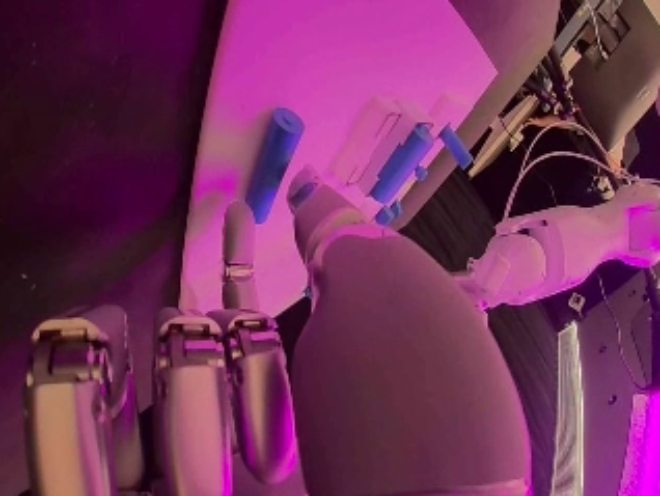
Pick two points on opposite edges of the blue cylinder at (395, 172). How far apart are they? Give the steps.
True span ≈ 6.0 cm
Edges: (376, 198), (428, 128)
Apparent span = √((428 - 376)² + (198 - 128)²) = 87 px
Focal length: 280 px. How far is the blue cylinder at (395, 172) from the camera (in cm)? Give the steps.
Distance from the camera = focal length × true span / apparent span = 280 × 6.0 / 87 = 19.3 cm
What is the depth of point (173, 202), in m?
0.12
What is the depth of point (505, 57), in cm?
25.6
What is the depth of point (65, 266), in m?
0.09
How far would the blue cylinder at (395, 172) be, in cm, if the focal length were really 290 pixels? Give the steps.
Distance from the camera = focal length × true span / apparent span = 290 × 6.0 / 87 = 20.0 cm
